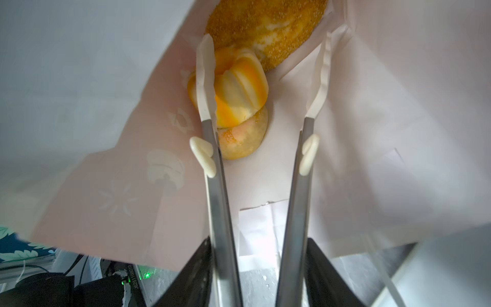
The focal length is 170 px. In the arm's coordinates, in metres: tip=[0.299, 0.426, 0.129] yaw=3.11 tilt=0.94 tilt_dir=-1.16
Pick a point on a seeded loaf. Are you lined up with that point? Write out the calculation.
Seeded loaf: pixel (265, 26)
Where the gripper would land if lowered vertically: (255, 246)
Error right in the picture: about 0.000 m
Error up in the picture: about 0.184 m
Picture right, in the arm's axes = (cos(yaw), sin(yaw)) = (cos(3.11), sin(3.11)) = (-1.000, 0.032)
Picture up, in the arm's axes = (-sin(yaw), cos(yaw)) = (-0.032, -1.000)
Move = error right * picture right + error up * picture up = 0.000 * (-1.000, 0.032) + 0.184 * (-0.032, -1.000) = (-0.006, -0.184) m
Goal = tip + move = (0.299, 0.426) + (-0.006, -0.184) = (0.293, 0.242) m
Length of the move = sqrt((-0.006)^2 + (-0.184)^2) = 0.184 m
Lined up (within 0.02 m)? 0.184 >= 0.02, so no
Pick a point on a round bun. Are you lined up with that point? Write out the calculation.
Round bun: pixel (244, 146)
Where the gripper would land if lowered vertically: (255, 246)
Error right in the picture: about -0.053 m
Error up in the picture: about 0.086 m
Picture right, in the arm's axes = (cos(yaw), sin(yaw)) = (cos(3.11), sin(3.11)) = (-1.000, 0.032)
Picture up, in the arm's axes = (-sin(yaw), cos(yaw)) = (-0.032, -1.000)
Move = error right * picture right + error up * picture up = -0.053 * (-1.000, 0.032) + 0.086 * (-0.032, -1.000) = (0.050, -0.088) m
Goal = tip + move = (0.299, 0.426) + (0.050, -0.088) = (0.349, 0.338) m
Length of the move = sqrt(0.050^2 + (-0.088)^2) = 0.101 m
Lined up (within 0.02 m)? 0.101 >= 0.02, so no
